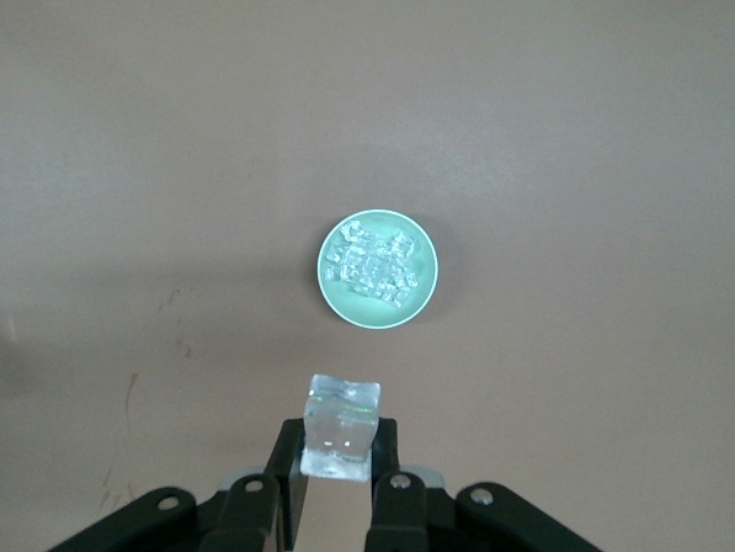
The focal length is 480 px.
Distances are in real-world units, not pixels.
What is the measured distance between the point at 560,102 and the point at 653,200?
16.5 centimetres

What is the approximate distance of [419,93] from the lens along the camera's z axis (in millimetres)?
555

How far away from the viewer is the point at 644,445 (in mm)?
621

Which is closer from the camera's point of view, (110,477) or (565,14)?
(565,14)

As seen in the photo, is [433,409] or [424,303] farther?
[433,409]

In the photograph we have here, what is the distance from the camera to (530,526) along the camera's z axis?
98 millimetres

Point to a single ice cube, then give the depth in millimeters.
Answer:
[339, 428], 143 millimeters

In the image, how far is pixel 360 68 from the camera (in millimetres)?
551

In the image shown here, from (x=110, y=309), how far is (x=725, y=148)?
778 millimetres

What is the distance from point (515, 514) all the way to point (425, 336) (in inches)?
19.60

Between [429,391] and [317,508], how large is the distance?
0.219 meters

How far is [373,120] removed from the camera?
0.559 meters

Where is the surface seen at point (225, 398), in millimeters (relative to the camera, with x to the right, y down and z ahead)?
(-181, 156, 609)

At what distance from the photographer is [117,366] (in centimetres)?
60.3

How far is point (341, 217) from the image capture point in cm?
57.6

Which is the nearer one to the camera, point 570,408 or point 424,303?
point 424,303

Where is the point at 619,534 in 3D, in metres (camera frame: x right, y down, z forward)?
(0.342, 0.349, 0.640)

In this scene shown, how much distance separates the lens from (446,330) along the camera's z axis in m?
0.597
